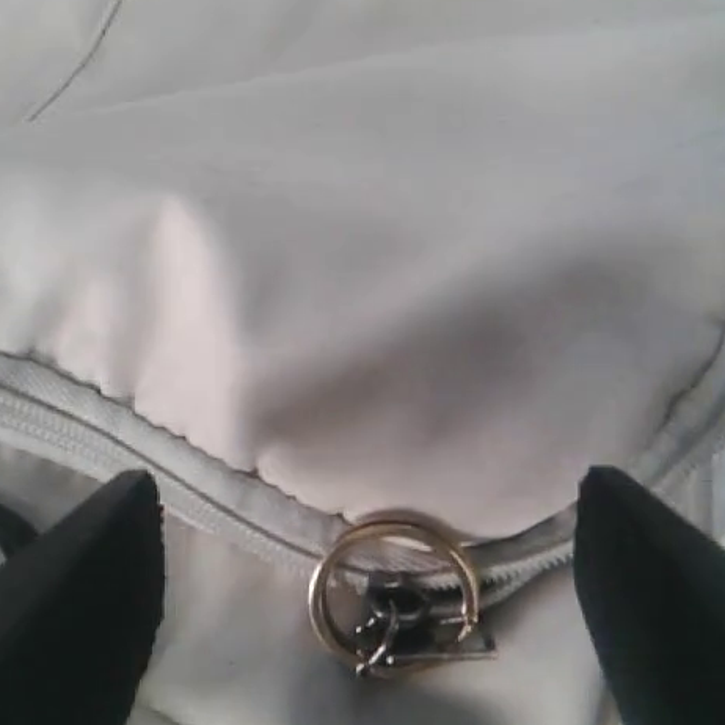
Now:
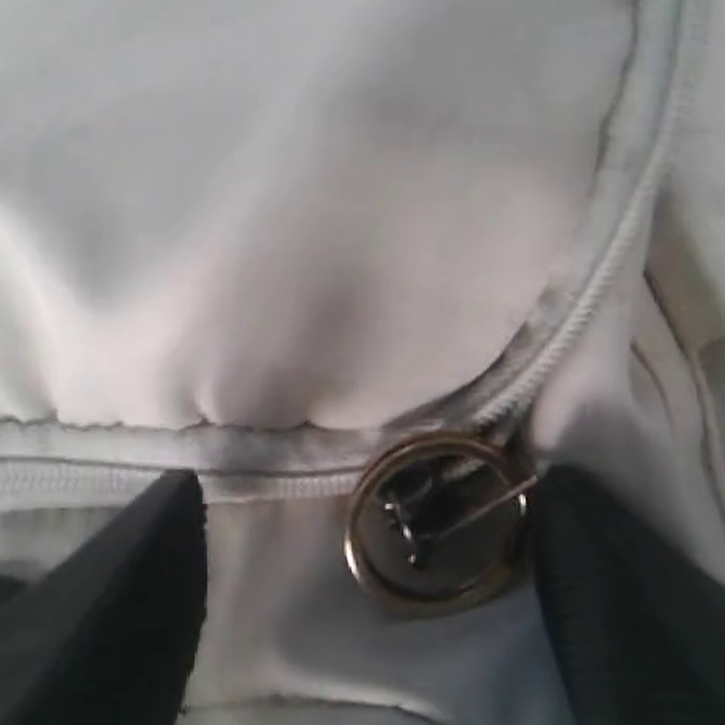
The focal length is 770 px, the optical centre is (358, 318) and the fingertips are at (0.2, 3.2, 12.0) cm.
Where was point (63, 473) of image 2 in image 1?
[115, 453]
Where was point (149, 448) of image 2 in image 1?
[200, 471]
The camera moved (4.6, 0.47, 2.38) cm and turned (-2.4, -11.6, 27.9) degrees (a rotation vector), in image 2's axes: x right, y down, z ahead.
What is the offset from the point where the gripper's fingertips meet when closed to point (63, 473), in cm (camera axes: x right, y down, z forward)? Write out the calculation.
Match in image 1: (115, 453)
Lens distortion: small
Corrected for the turn = (115, 453) rotated by (2.4, 11.6, -27.9) degrees = (353, 475)
Shift in x = 353 − 63 = 290 px
Pixels from centre = 353 − 358 = -5 px
Depth = (focal length × move right − pixels from centre × move ahead) ÷ shift = (770 × 4.6 − (-5) × 2.38) ÷ 290 = (3542 − (-11.9)) ÷ 290 = 3553.9 ÷ 290 = 12.3 cm
Right of the camera = (x − centre x) × depth ÷ focal length = (63 − 358) × 12.3 ÷ 770 = -4.7 cm
Down from the camera = (y − centre y) × depth ÷ focal length = (473 − 318) × 12.3 ÷ 770 = 2.5 cm
From the fingertips = (right, down, depth) − fingertips = (-4.7, 2.5, 12.3) − (0.2, 3.2, 12.0) = (-4.9, -0.7, 0.3) cm
Would the fingertips close on that exact spot? maybe
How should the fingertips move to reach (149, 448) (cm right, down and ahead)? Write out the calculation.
Match in image 1: (200, 471)
Lens distortion: small
Corrected for the turn = (200, 471) rotated by (2.4, 11.6, -27.9) degrees = (433, 455)
Shift in x = 433 − 149 = 284 px
Pixels from centre = 433 − 358 = 75 px
Depth = (focal length × move right − pixels from centre × move ahead) ÷ shift = (770 × 4.6 − 75 × 2.38) ÷ 284 = (3542 − 178.5) ÷ 284 = 3363.5 ÷ 284 = 11.8 cm
Right of the camera = (x − centre x) × depth ÷ focal length = (149 − 358) × 11.8 ÷ 770 = -3.2 cm
Down from the camera = (y − centre y) × depth ÷ focal length = (448 − 318) × 11.8 ÷ 770 = 2.0 cm
From the fingertips = (right, down, depth) − fingertips = (-3.2, 2.0, 11.8) − (0.2, 3.2, 12.0) = (-3.4, -1.2, -0.2) cm
Would the fingertips close on that exact spot? maybe
